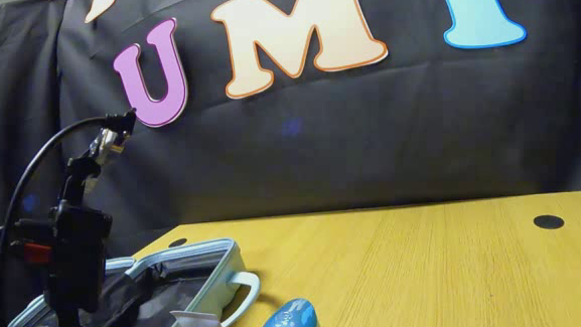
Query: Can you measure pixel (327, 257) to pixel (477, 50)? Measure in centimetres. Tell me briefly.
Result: I'd say 54.0 cm.
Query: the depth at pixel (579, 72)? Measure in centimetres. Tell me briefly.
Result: I'd estimate 43.0 cm.
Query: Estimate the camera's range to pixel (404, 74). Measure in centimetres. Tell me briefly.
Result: It's roughly 60.0 cm from the lens.
